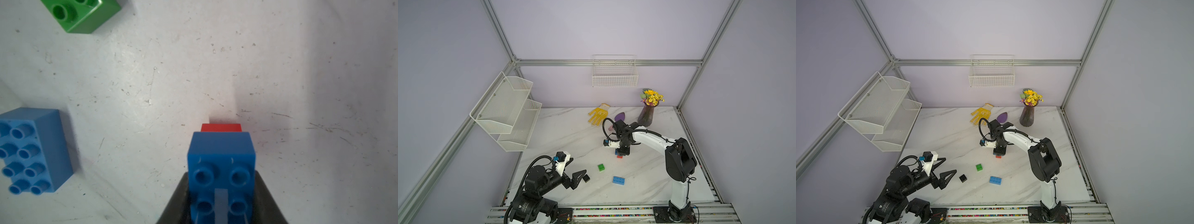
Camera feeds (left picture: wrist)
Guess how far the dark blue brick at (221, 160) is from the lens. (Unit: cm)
7.3 cm
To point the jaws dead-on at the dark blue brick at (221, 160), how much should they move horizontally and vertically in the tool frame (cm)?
Right 0.0 cm; up 2.8 cm
